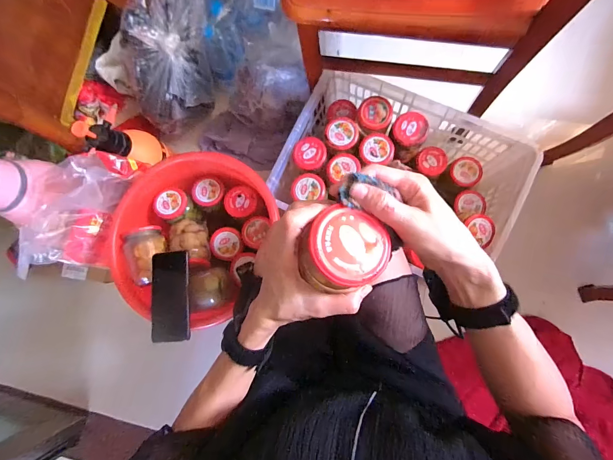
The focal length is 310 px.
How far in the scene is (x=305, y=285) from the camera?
0.953 feet

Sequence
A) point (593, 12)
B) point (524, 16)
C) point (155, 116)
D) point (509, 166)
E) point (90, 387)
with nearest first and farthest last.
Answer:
1. point (524, 16)
2. point (509, 166)
3. point (155, 116)
4. point (90, 387)
5. point (593, 12)

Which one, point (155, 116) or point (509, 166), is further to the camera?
point (155, 116)

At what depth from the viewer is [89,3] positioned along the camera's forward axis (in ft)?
2.41

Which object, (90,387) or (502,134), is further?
(90,387)

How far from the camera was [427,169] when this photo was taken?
74.3cm

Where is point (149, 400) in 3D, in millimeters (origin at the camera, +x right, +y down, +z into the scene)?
(-503, 547, 979)

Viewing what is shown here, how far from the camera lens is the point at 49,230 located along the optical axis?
672mm

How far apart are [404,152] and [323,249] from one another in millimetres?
499

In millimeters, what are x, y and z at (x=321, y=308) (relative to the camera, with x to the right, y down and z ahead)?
(14, 74, 286)

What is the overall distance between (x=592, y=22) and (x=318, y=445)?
1.55 m

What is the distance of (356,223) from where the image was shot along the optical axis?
262 millimetres

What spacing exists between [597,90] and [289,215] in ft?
4.78

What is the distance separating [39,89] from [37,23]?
13.0cm

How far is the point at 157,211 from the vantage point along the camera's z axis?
26.30 inches

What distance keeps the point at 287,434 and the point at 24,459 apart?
80.5 cm

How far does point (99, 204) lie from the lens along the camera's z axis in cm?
63.9

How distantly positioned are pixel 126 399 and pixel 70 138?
2.567 feet

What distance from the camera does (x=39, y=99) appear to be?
67.7 centimetres

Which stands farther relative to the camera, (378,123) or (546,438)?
(378,123)

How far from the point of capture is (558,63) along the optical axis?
1.21m

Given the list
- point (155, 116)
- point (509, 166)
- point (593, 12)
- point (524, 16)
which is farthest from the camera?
point (593, 12)

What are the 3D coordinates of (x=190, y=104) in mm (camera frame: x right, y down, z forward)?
(-294, -317, 772)
